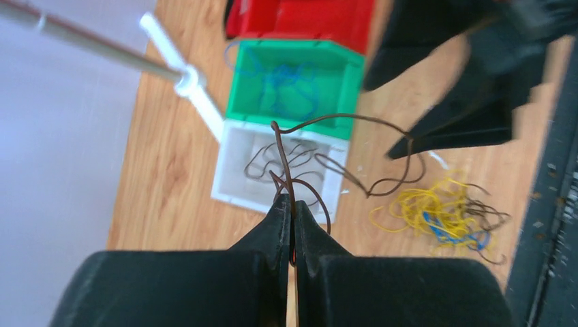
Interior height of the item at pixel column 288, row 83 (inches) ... 3.0 inches
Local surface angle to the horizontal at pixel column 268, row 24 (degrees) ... 87°
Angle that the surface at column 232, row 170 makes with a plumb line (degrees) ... 1°
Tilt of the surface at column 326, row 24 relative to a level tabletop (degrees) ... 1°
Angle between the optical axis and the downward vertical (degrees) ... 22°
